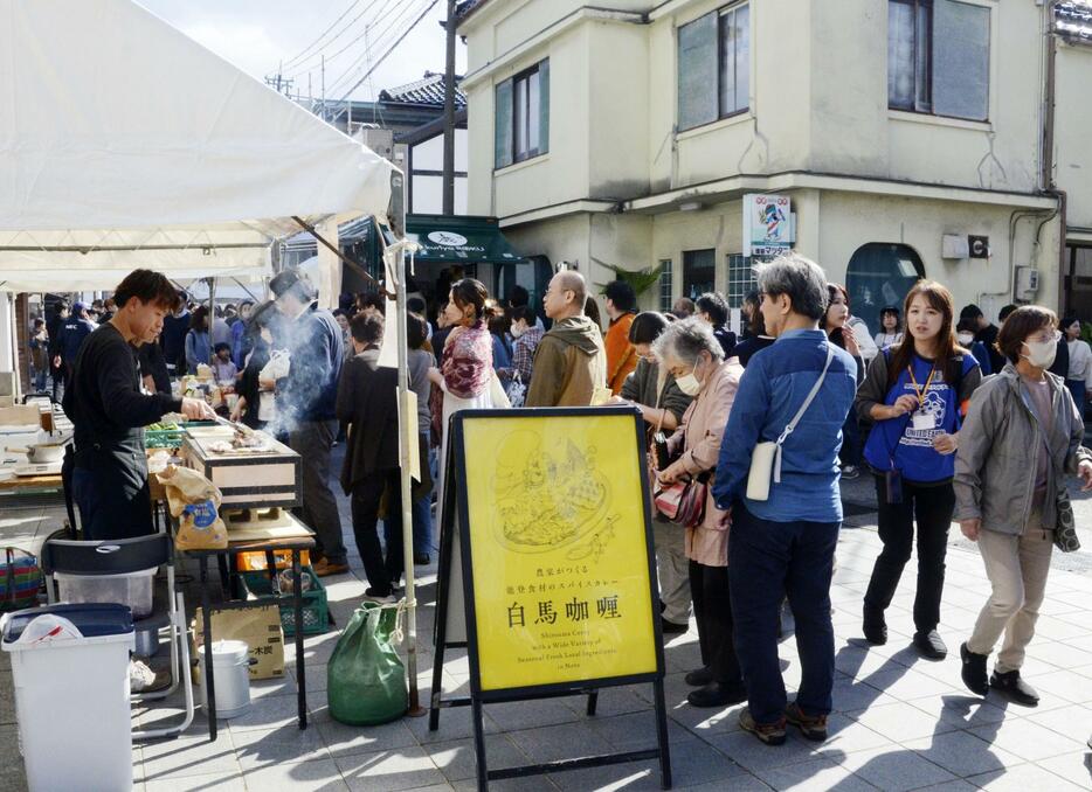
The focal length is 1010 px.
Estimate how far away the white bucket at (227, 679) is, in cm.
466.0
